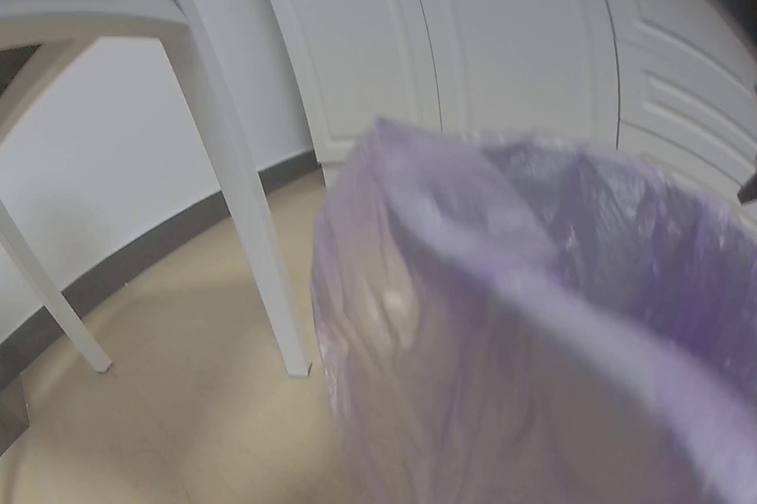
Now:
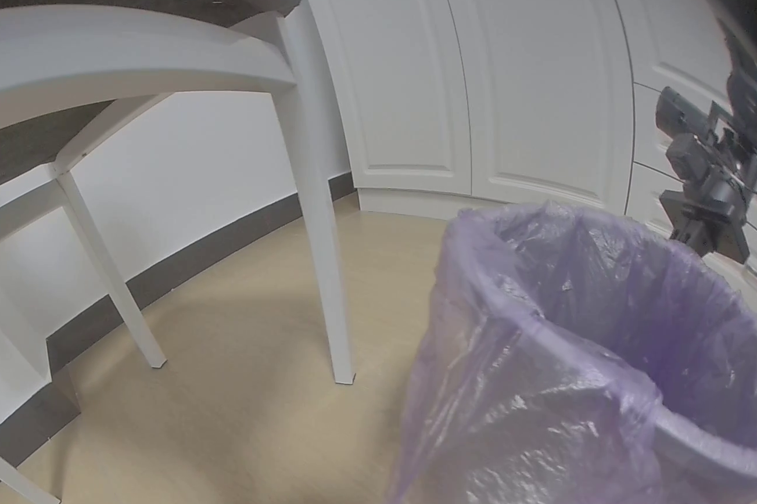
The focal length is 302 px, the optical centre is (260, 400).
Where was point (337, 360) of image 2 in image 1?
[284, 354]
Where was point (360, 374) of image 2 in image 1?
[315, 366]
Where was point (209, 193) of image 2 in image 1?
[158, 177]
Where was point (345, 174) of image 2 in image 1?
[309, 149]
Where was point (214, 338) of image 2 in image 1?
[161, 334]
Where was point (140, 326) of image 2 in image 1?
[81, 333]
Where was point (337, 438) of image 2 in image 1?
[285, 446]
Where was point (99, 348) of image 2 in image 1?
[51, 353]
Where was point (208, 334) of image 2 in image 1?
[155, 330]
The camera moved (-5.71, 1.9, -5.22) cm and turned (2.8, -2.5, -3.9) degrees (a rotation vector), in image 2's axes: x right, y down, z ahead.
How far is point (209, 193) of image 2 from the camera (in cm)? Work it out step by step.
Match in image 1: (158, 177)
Lens distortion: too large to triangulate
Depth ≈ 79.5 cm
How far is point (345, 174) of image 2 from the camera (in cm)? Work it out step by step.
Match in image 1: (309, 149)
Lens distortion: too large to triangulate
Depth ≈ 106.3 cm
